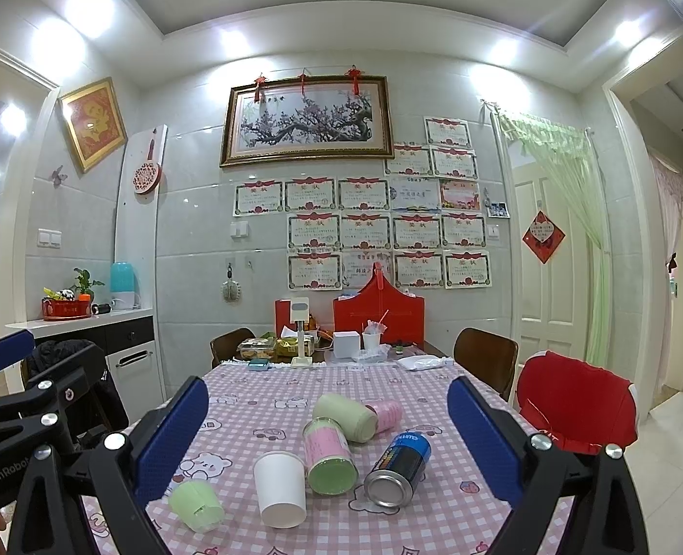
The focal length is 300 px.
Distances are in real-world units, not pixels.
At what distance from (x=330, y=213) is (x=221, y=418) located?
3.905 ft

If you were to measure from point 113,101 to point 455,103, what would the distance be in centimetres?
222.1

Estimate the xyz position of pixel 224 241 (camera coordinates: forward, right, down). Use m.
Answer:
(1.550, -0.634, -0.199)

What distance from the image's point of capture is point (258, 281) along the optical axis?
1.544 metres

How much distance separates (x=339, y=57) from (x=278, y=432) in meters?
2.040

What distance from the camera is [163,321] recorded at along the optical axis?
154.2 centimetres

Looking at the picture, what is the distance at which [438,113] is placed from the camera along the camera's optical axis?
1559mm

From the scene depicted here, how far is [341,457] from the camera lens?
337 mm

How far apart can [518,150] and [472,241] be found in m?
0.796

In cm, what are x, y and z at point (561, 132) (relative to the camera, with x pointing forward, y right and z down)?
(152.8, 158.2, -105.4)

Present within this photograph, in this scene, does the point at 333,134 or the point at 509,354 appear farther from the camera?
the point at 333,134

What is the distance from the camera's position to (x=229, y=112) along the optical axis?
1561 mm

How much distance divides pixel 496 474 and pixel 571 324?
2.485 metres

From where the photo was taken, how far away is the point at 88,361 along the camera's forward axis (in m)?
0.103

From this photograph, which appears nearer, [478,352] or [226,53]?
[478,352]

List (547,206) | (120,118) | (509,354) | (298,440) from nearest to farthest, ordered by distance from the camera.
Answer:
(298,440) → (509,354) → (120,118) → (547,206)

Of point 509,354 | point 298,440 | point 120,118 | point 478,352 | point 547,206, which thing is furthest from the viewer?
point 547,206

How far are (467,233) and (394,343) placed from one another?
0.789 meters

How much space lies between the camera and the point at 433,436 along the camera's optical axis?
48.6cm

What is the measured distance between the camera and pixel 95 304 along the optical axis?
4.094ft

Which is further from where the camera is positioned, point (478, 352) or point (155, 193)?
point (155, 193)

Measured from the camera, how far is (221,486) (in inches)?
12.96

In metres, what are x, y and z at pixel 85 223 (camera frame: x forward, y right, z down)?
(1.241, -1.462, -0.339)
